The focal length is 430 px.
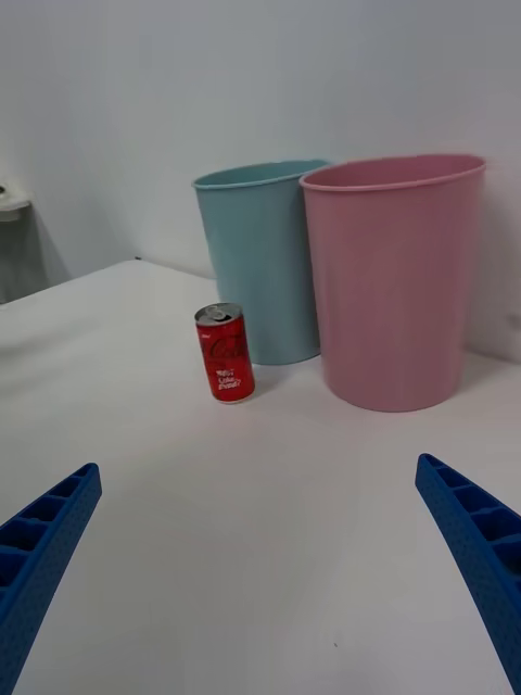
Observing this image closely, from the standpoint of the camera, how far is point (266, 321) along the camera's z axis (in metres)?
0.51

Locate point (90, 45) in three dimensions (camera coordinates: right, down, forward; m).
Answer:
(-0.330, -0.611, 0.841)

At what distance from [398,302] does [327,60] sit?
32.5cm

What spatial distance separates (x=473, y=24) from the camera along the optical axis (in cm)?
38.0

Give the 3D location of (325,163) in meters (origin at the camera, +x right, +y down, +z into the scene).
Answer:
(0.083, -0.225, 0.510)

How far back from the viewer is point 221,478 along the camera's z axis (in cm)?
38.7

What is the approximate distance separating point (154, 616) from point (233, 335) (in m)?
0.26

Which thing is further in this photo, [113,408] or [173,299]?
[173,299]

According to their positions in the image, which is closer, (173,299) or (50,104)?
(173,299)

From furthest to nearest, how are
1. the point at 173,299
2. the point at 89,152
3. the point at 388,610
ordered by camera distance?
1. the point at 89,152
2. the point at 173,299
3. the point at 388,610

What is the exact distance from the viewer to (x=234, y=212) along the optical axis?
0.45m

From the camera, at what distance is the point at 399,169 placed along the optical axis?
44.7cm

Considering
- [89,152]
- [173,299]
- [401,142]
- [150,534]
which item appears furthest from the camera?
[89,152]

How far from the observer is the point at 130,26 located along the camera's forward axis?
2.388 feet

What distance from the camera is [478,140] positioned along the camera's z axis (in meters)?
0.42

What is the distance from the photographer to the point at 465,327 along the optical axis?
16.57 inches

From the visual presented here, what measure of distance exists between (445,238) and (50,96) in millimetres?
1132

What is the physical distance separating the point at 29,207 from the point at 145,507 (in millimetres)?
1588

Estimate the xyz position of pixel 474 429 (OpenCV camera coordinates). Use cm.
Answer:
(20.4, 7.4, 39.6)

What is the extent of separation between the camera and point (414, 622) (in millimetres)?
259

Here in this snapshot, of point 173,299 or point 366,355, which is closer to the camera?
point 366,355

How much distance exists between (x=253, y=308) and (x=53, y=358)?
1.115 feet

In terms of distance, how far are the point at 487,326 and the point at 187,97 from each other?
584 millimetres
